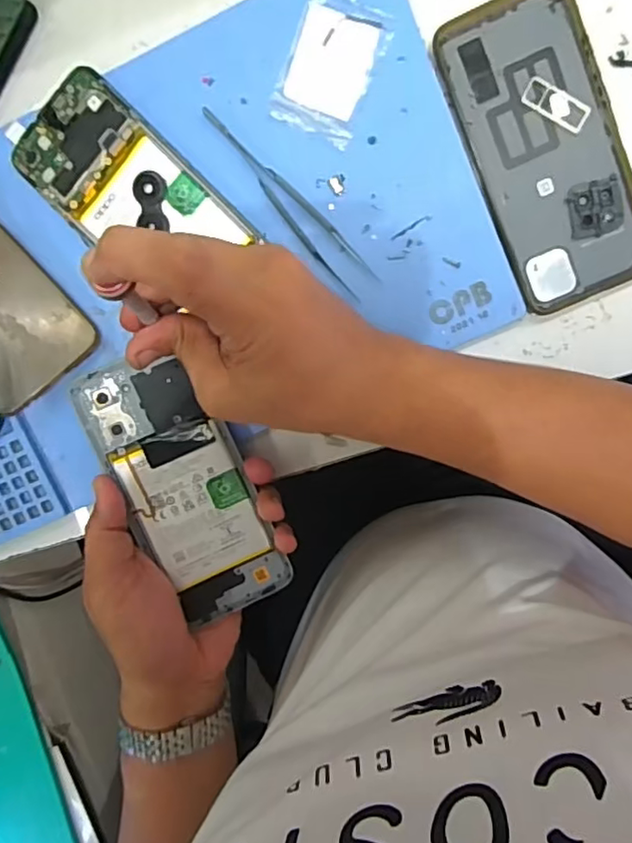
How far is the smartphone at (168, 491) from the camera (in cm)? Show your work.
Edge pixels: (121, 362), (237, 612)
True size across the view ≈ 16.5 cm
Size in pixels = sqrt((237 - 121)^2 + (612 - 362)^2) = 276 px
Focal length ≈ 590 px
Distance = focal length * true size / size in pixels = 590 * 16.5 / 276 = 35.3 cm
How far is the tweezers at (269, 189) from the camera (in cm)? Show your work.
Edge pixels: (209, 109), (366, 273)
True size across the view ≈ 13.0 cm
Size in pixels = sqrt((366 - 209)^2 + (273 - 109)^2) = 227 px
Distance = focal length * true size / size in pixels = 590 * 13.0 / 227 = 33.8 cm
